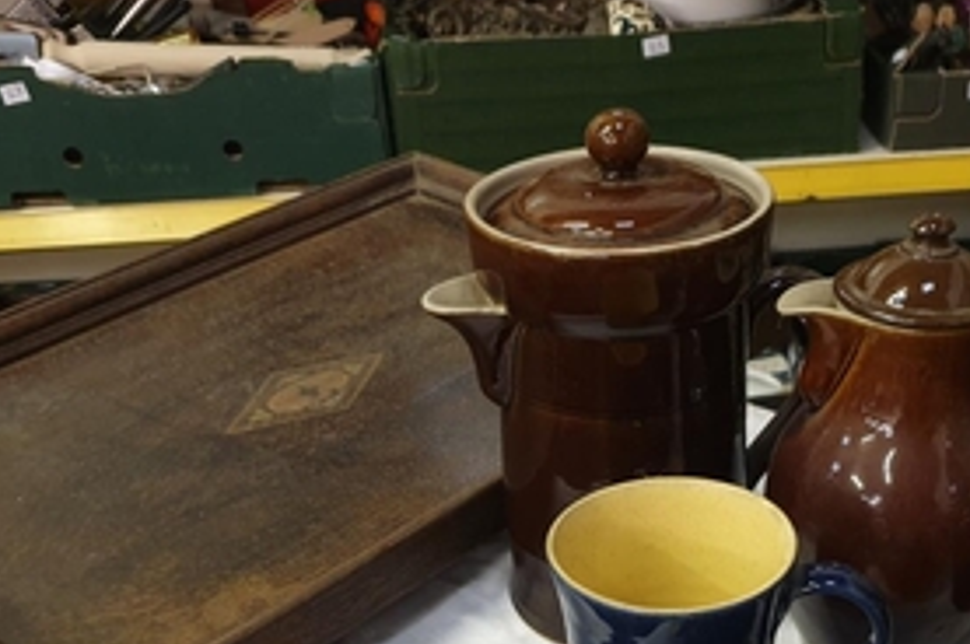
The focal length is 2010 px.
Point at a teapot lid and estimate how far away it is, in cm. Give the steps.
Pixel: (621, 194)
Endpoints: (488, 211), (744, 194)
Span in pixels = sqrt((744 - 488)**2 + (211 - 194)**2) = 257 px
Physical span ~ 11.2 cm
Distance from the camera = focal length * physical span / span in pixels = 2010 * 11.2 / 257 = 87.6 cm
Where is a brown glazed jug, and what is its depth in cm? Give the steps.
Pixel: (607, 320)
Endpoints: (537, 628), (642, 124)
Span in pixels = sqrt((642 - 537)**2 + (628 - 124)**2) = 515 px
Physical span ~ 22.7 cm
Distance from the camera = focal length * physical span / span in pixels = 2010 * 22.7 / 515 = 88.6 cm
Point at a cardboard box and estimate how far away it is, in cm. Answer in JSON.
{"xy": [138, 134], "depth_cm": 161.1}
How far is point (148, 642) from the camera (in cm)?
89.2
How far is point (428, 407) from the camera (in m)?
1.060
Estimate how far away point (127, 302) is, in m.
1.150
